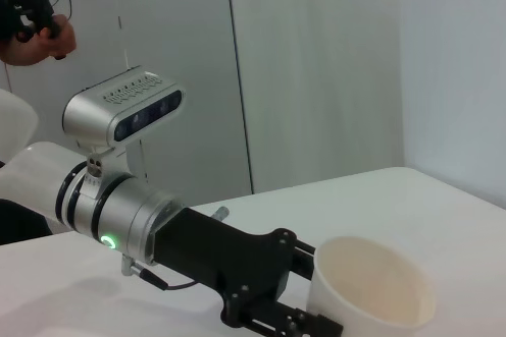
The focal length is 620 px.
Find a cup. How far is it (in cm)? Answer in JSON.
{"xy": [367, 288], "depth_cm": 44.5}
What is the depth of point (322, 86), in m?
1.404
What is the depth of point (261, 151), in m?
1.915
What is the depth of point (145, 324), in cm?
54.4
